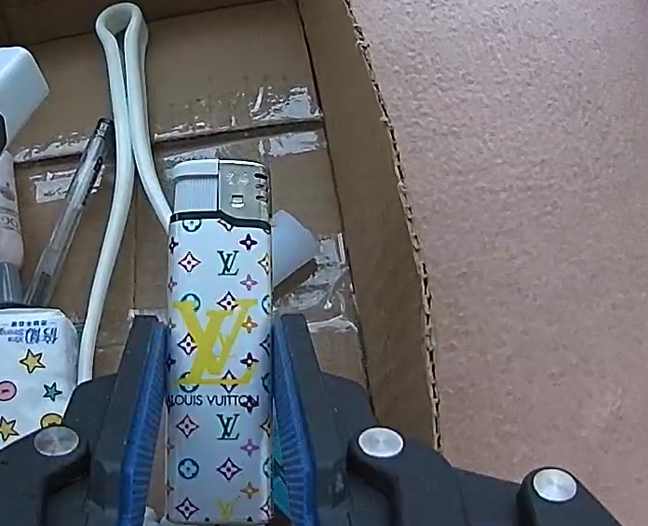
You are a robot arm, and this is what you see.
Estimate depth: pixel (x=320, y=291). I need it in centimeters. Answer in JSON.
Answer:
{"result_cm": 20}
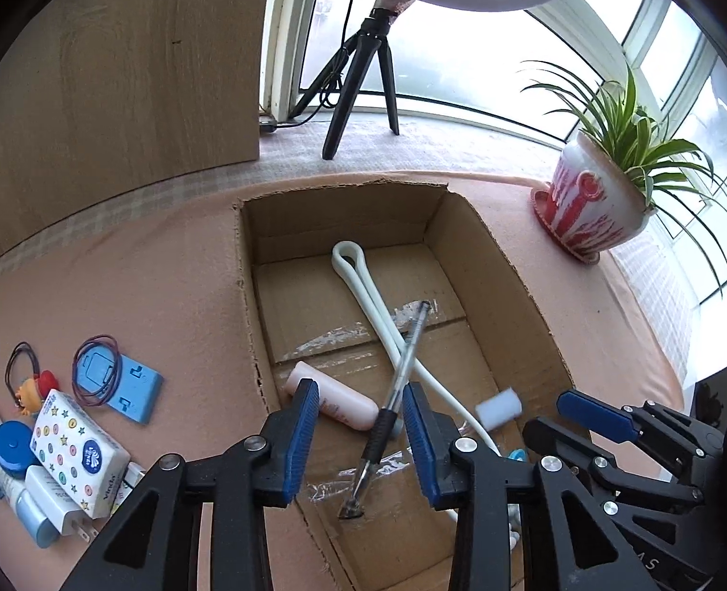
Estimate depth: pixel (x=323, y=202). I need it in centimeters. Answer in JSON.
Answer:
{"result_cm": 19}
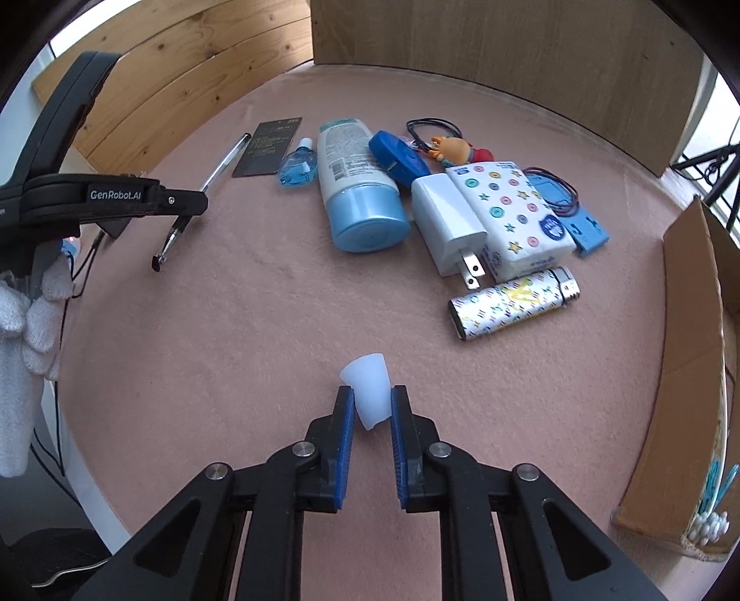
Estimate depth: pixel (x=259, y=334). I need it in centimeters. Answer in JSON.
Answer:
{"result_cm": 15}
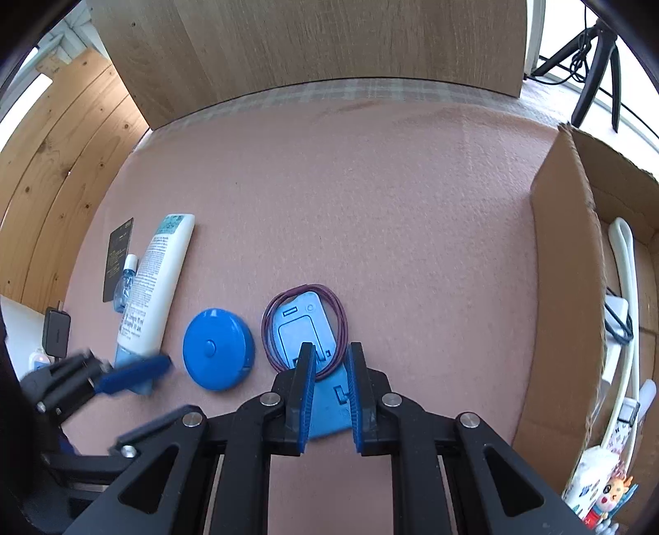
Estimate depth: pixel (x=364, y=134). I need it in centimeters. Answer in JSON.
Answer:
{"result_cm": 17}
